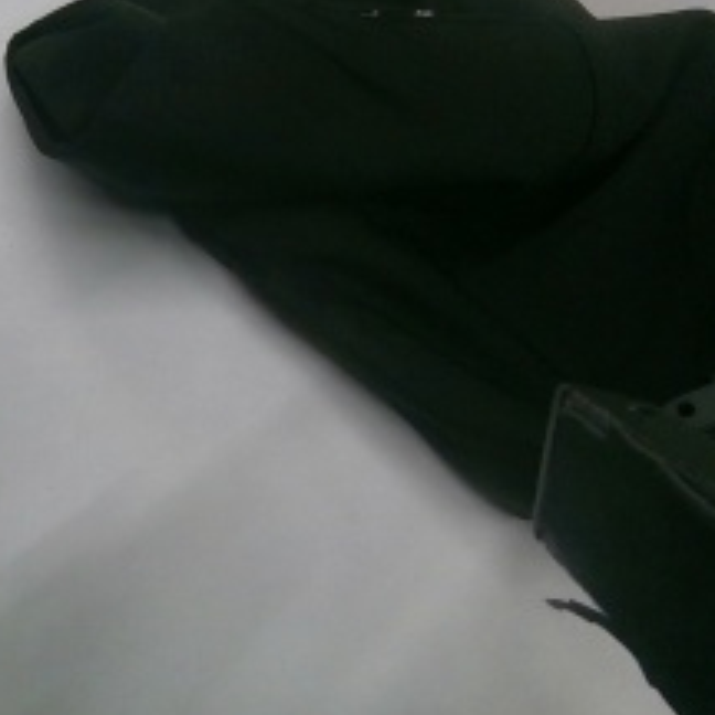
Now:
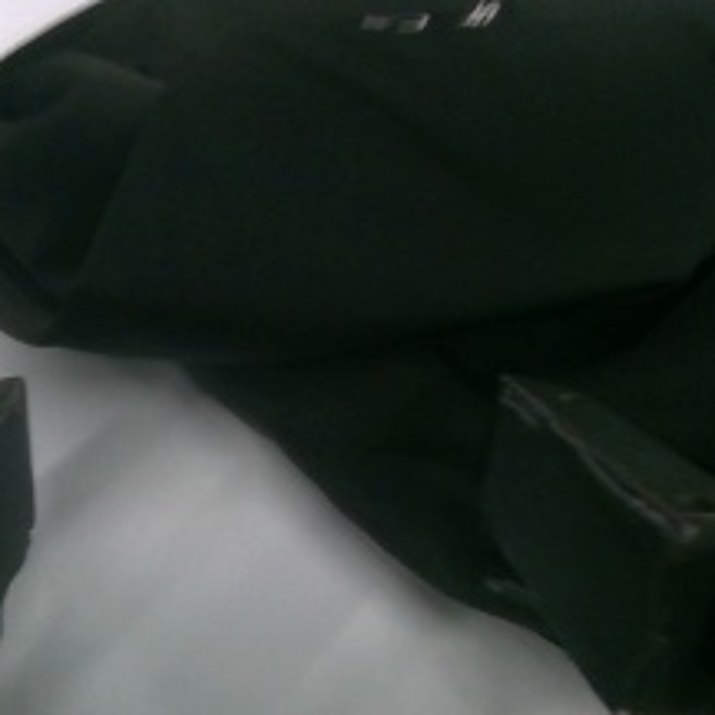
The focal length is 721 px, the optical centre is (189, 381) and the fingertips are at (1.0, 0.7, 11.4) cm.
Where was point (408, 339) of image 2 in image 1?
[341, 195]
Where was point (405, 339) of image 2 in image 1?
[338, 195]
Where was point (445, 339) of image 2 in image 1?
[367, 199]
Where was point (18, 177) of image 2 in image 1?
[70, 71]
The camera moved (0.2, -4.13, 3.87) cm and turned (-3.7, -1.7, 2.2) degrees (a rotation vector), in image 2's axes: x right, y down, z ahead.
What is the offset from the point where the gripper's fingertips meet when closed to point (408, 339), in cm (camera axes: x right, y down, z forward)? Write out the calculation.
Match in image 1: (341, 195)
Lens distortion: small
With the camera's turn undone = (341, 195) rotated by (3.7, 1.7, -2.2) degrees = (358, 137)
Shift in y = 137 − 339 = -202 px
Pixels from centre = 137 − 381 = -244 px
Depth = (focal length × move down − pixels from centre × move ahead) ÷ shift = (721 × (-4.13) − (-244) × 3.87) ÷ (-202) = (-2977.73 − (-944.28)) ÷ (-202) = -2033.45 ÷ (-202) = 10.1 cm
Right of the camera = (x − centre x) × depth ÷ focal length = (408 − 189) × 10.1 ÷ 721 = 3.1 cm
Down from the camera = (y − centre y) × depth ÷ focal length = (339 − 381) × 10.1 ÷ 721 = -0.6 cm
From the fingertips = (right, down, depth) − fingertips = (3.1, -0.6, 10.1) − (1.0, 0.7, 11.4) = (2.1, -1.3, -1.3) cm
If I closed now, would that point be between the fingertips? maybe
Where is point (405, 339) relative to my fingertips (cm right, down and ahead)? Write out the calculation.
Match in image 1: (338, 195)
Lens distortion: small
With the camera's turn undone = (338, 195) rotated by (3.7, 1.7, -2.2) degrees = (355, 137)
Shift in y = 137 − 339 = -202 px
Pixels from centre = 137 − 381 = -244 px
Depth = (focal length × move down − pixels from centre × move ahead) ÷ shift = (721 × (-4.13) − (-244) × 3.87) ÷ (-202) = (-2977.73 − (-944.28)) ÷ (-202) = -2033.45 ÷ (-202) = 10.1 cm
Right of the camera = (x − centre x) × depth ÷ focal length = (405 − 189) × 10.1 ÷ 721 = 3.0 cm
Down from the camera = (y − centre y) × depth ÷ focal length = (339 − 381) × 10.1 ÷ 721 = -0.6 cm
From the fingertips = (right, down, depth) − fingertips = (3.0, -0.6, 10.1) − (1.0, 0.7, 11.4) = (2.0, -1.3, -1.3) cm
If I closed now, would that point be between the fingertips? maybe
